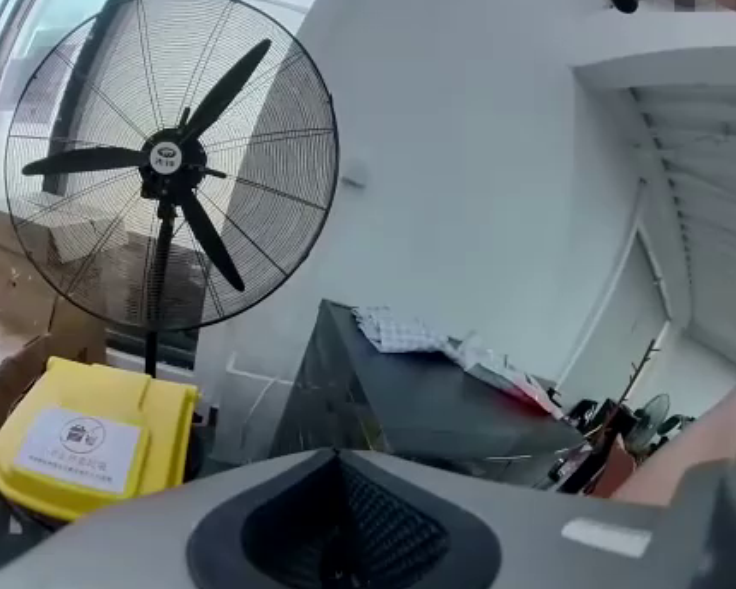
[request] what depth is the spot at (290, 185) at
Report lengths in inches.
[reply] The spot at (290, 185) sits about 22.7 inches away.
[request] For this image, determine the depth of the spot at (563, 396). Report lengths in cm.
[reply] I'd say 232.4 centimeters.
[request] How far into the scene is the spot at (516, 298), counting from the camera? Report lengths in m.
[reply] I'd say 1.231 meters.
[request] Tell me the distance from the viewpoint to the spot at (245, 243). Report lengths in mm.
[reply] Its depth is about 577 millimeters.
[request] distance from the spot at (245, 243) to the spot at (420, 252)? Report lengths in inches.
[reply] Looks like 25.3 inches.
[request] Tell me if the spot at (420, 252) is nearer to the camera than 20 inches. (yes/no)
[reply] no
